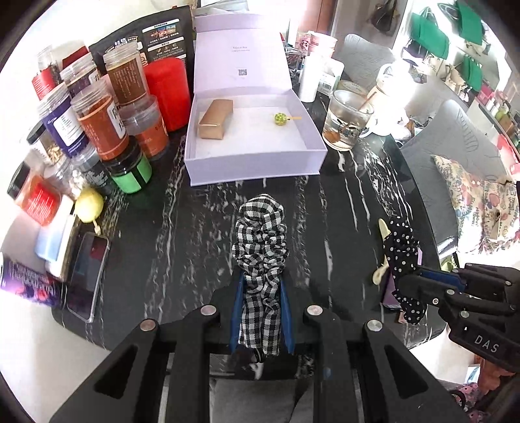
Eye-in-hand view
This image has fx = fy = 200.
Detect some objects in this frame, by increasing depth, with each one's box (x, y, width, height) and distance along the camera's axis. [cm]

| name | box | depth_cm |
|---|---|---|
| plastic spice jar | [119, 95, 50, 64] | 25.6 |
| plastic spice jar | [104, 136, 48, 58] | 26.3 |
| red plastic container | [144, 57, 47, 75] | 26.4 |
| clear drinking glass | [322, 90, 52, 61] | 29.0 |
| brown cardboard box | [198, 99, 35, 41] | 32.9 |
| lavender gift box | [185, 13, 142, 173] | 35.7 |

